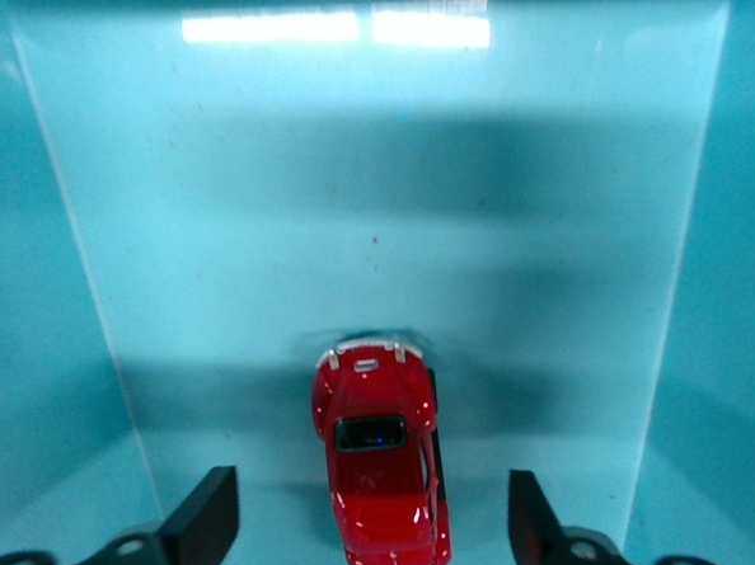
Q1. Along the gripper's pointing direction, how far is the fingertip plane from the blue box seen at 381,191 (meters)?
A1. 0.017 m.

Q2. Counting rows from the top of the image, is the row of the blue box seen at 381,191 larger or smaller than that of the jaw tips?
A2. Smaller.

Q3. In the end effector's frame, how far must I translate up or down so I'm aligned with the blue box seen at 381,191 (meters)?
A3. Up by 0.098 m.

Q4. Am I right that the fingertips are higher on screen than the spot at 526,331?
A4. No.

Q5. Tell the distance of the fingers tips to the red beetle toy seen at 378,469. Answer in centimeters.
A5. 0.5 cm.

